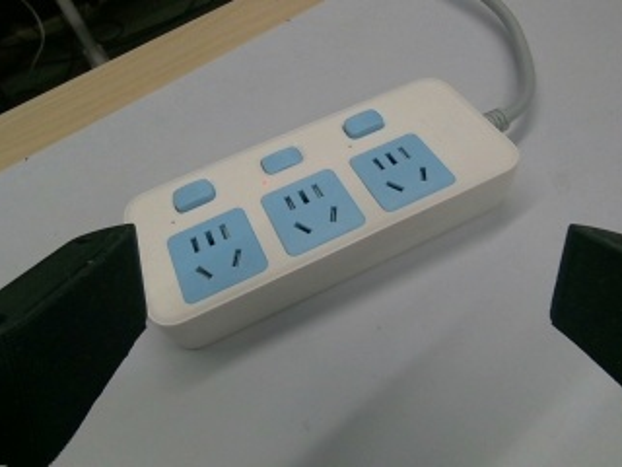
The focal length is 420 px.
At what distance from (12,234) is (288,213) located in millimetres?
159

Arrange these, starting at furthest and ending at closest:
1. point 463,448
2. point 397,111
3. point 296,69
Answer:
point 296,69 → point 397,111 → point 463,448

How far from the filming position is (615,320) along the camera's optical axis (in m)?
0.078

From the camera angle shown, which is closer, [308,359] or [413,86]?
[308,359]

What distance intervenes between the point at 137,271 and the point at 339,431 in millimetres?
101

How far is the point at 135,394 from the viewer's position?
0.169 meters

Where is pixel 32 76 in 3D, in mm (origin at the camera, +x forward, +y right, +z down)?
(1399, -923, -519)

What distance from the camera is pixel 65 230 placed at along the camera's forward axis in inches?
8.78

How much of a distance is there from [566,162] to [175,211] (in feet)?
0.613

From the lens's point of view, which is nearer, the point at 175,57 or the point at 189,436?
the point at 189,436

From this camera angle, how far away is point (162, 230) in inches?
6.99

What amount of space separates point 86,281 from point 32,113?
31.9 cm

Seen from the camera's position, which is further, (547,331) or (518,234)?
(518,234)

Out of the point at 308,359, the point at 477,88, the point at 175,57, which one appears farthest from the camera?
the point at 175,57

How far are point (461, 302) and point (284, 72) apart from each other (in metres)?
0.184

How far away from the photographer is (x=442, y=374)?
15.8 cm

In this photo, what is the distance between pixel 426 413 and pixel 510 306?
55 mm

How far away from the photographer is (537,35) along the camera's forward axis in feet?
0.851

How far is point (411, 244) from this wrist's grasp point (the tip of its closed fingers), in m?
0.077

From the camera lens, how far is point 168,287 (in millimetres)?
162

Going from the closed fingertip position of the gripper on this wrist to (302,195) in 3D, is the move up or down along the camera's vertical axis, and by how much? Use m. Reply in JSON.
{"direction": "up", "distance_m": 0.023}

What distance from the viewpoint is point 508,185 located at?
0.183m

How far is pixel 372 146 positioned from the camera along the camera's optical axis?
18.8cm

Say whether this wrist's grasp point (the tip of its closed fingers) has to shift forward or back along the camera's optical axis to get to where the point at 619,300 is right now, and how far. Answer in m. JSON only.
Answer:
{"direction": "back", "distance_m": 0.037}

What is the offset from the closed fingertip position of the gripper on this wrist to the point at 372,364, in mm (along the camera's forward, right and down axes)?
(50, 13, 43)

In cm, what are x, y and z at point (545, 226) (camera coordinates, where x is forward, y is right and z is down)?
(18.7, 10.5, -0.3)

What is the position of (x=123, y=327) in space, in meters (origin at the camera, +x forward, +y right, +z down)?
(0.083, -0.037, 0.019)
